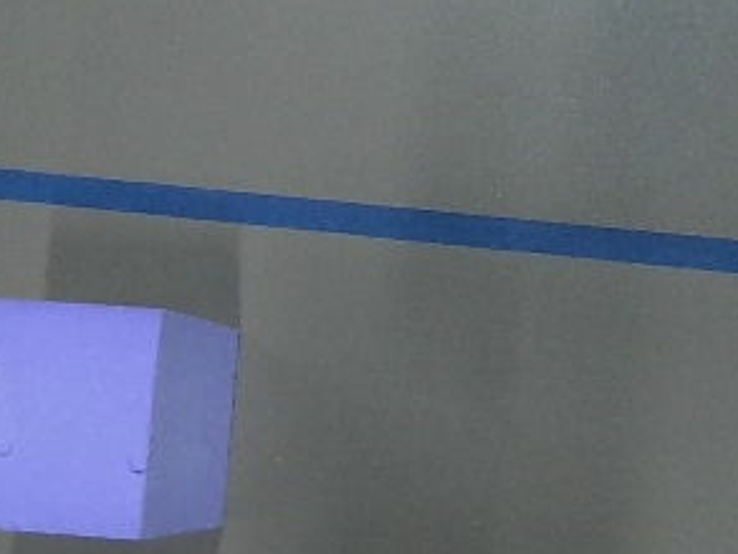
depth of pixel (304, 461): 36.5 cm
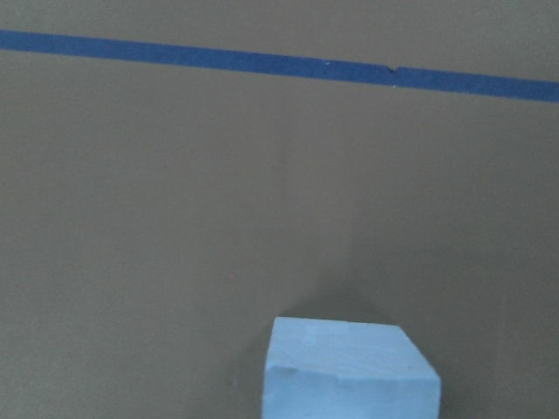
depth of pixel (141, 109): 20.4 cm
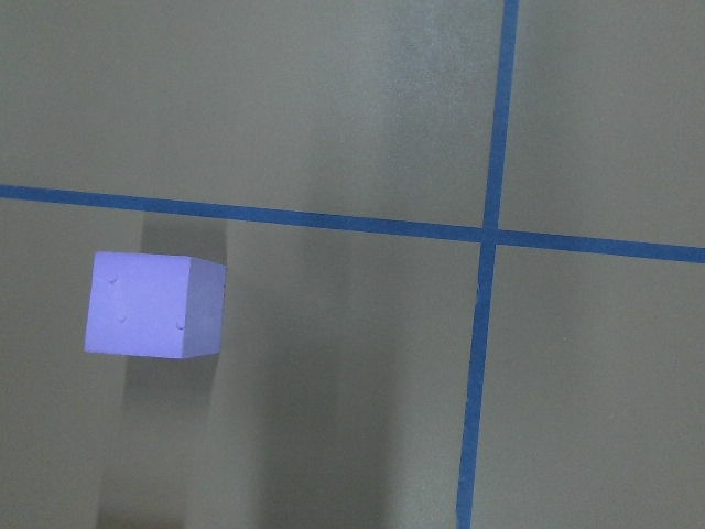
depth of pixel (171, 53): 38.5 cm
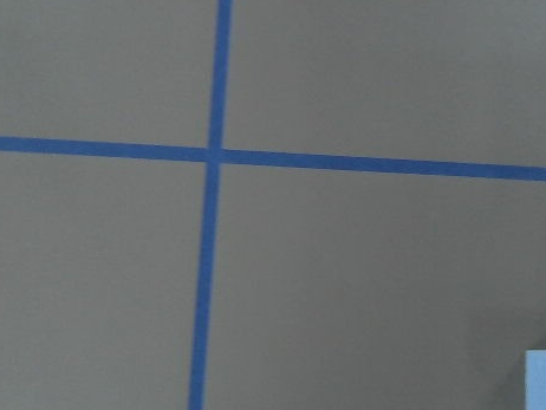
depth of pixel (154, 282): 37.7 cm
